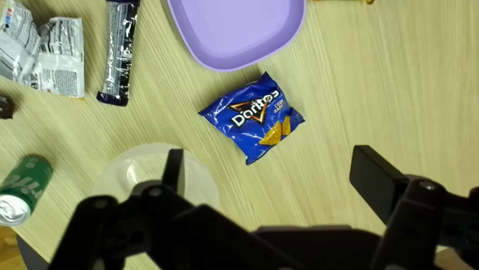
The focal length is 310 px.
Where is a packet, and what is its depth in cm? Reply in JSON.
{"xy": [251, 114], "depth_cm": 48.3}
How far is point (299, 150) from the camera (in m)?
0.59
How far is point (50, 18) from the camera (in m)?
0.41
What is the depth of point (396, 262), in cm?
7.3
